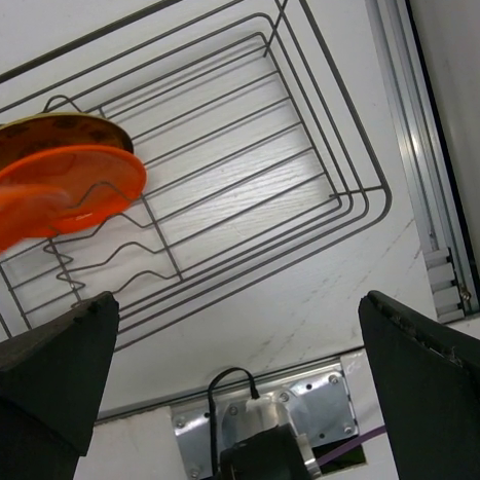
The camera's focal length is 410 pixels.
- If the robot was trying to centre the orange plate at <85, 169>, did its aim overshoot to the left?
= no
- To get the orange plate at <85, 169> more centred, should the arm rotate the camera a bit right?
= no
